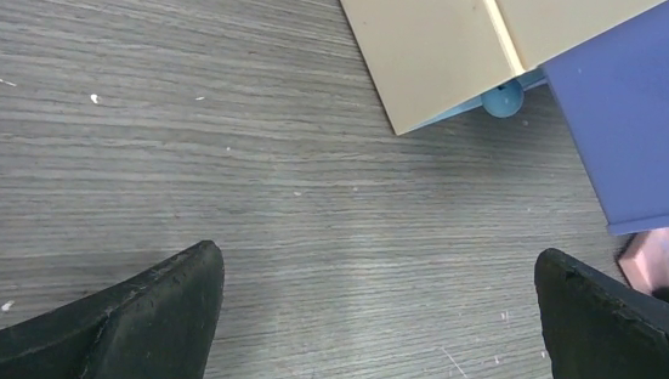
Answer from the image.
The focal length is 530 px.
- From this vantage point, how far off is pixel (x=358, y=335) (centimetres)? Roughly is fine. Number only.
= 22
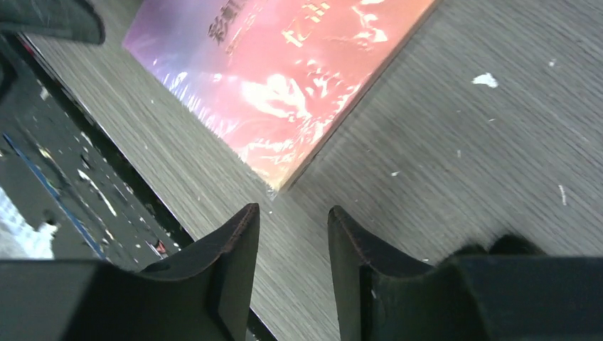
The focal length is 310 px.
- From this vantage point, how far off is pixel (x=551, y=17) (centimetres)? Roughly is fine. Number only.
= 14
